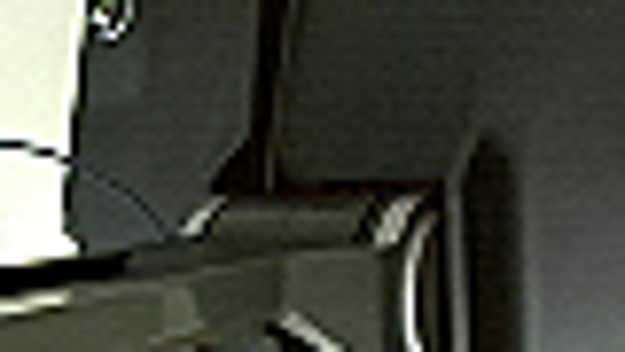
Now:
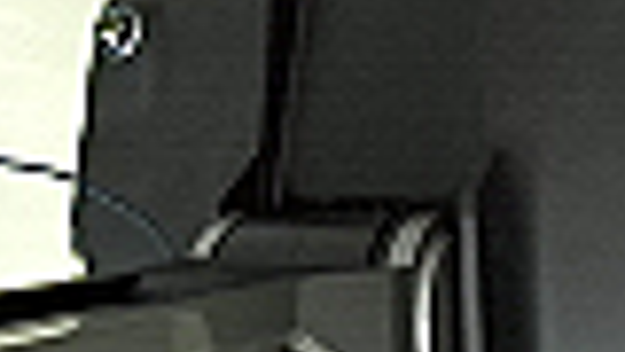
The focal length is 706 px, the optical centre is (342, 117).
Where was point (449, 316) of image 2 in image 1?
[434, 295]
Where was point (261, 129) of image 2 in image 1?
[253, 112]
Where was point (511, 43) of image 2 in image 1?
[500, 25]
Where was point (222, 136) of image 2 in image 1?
[214, 120]
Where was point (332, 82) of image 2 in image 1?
[323, 64]
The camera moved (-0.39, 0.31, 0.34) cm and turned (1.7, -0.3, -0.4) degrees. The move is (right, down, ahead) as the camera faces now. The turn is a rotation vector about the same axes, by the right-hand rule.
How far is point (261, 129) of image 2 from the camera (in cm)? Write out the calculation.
Same point in image 1: (253, 112)
Lens distortion: small
With the camera's turn undone = (253, 112) rotated by (-1.7, 0.3, 0.4) degrees = (257, 132)
Parallax in x = 257 - 261 = -4 px, too small to triangulate
Depth ~ 59.3 cm
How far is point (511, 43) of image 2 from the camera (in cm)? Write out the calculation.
Same point in image 1: (500, 25)
Lens distortion: small
With the camera's turn undone = (500, 25) rotated by (-1.7, 0.3, 0.4) degrees = (504, 47)
Parallax in x = 504 - 511 = -7 px, too small to triangulate
Depth ~ 47.8 cm
